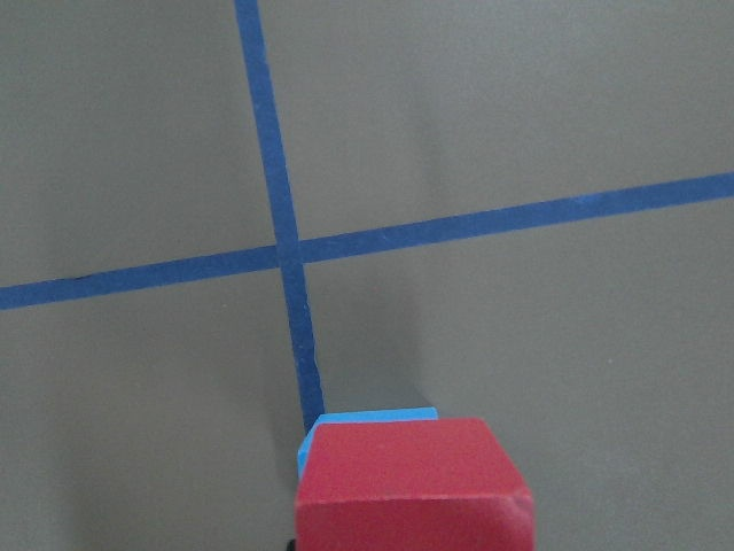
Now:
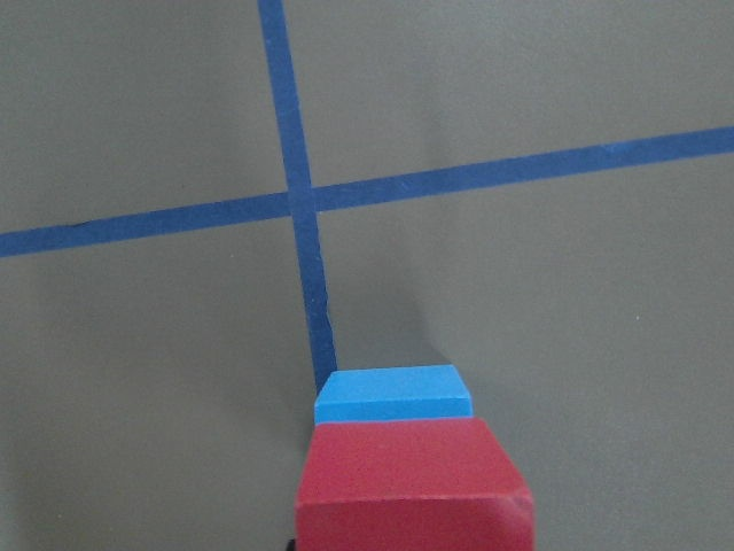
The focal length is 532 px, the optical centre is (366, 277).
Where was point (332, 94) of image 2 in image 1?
[316, 154]
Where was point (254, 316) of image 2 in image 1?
[245, 362]
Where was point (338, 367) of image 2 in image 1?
[326, 410]
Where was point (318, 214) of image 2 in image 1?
[304, 265]
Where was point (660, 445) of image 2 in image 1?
[635, 484]
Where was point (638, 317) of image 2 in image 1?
[610, 360]
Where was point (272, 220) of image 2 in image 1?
[262, 272]
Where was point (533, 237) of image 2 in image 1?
[508, 284]
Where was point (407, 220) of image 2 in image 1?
[389, 271]
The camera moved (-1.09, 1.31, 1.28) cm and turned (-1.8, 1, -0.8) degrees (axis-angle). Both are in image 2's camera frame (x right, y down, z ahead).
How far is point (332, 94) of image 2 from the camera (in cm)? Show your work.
Match in image 1: (316, 154)
Lens distortion: small
Without the rotation = (316, 154) rotated by (1.8, -1, 0.8) degrees = (308, 135)
Parallax in y = 135 − 94 = 41 px
Pixels from centre = 135 − 277 = -142 px
Depth = (focal length × move down − pixels from centre × move ahead) / parallax = (532 × 1.31 − (-142) × 1.28) / 41 = (696.92 − (-181.76)) / 41 = 878.68 / 41 = 21.4 cm
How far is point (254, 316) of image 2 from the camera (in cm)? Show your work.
Match in image 1: (245, 362)
Lens distortion: small
Without the rotation = (245, 362) rotated by (1.8, -1, 0.8) degrees = (235, 343)
Parallax in y = 343 − 316 = 27 px
Pixels from centre = 343 − 277 = 66 px
Depth = (focal length × move down − pixels from centre × move ahead) / parallax = (532 × 1.31 − 66 × 1.28) / 27 = (696.92 − 84.48) / 27 = 612.44 / 27 = 22.7 cm
